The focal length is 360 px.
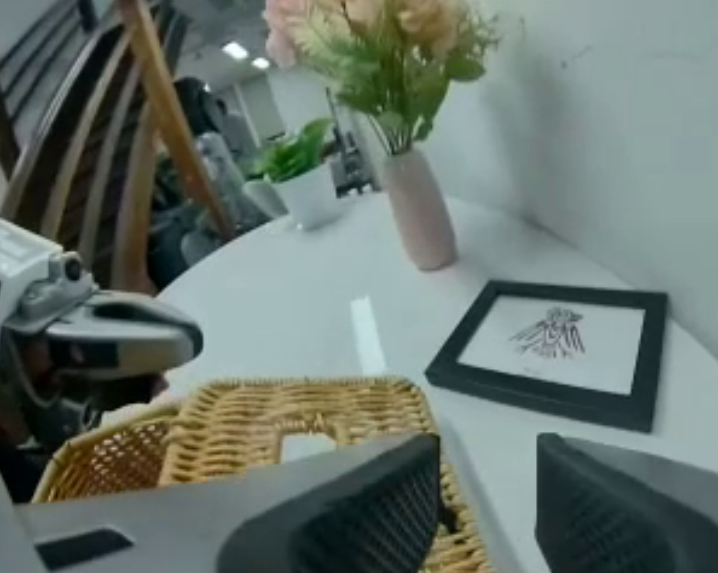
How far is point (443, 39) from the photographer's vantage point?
23.3 cm

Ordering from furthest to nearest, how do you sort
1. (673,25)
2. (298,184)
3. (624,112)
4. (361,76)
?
(298,184) > (361,76) > (624,112) > (673,25)

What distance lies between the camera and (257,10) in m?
3.770

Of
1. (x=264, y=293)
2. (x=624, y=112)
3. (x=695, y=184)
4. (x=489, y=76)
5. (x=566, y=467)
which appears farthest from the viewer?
(x=264, y=293)

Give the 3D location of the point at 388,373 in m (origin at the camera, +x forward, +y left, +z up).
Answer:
(0.307, -0.022, -0.072)

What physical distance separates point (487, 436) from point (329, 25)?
11.31 inches

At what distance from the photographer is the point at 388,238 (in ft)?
1.764

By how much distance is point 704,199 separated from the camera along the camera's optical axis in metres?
0.147

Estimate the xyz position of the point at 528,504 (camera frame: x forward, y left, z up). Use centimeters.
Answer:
(16.9, -8.2, -12.0)

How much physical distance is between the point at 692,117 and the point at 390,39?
0.212 metres

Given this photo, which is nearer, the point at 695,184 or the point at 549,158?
the point at 695,184

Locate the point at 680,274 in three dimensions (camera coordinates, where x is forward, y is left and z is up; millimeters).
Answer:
(189, -218, 5)

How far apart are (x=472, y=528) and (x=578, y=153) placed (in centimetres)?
28.5

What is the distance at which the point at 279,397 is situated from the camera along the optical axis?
0.696 feet

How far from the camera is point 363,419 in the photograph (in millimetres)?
196

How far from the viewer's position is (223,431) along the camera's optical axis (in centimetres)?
19.4

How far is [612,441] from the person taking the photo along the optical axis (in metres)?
0.167

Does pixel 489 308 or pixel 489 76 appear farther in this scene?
pixel 489 76

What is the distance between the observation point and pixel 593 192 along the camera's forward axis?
0.259m

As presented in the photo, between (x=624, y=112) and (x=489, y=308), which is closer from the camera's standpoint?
(x=624, y=112)

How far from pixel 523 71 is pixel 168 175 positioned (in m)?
3.280

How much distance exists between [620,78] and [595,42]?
0.113ft

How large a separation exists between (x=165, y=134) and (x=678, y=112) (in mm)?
3158
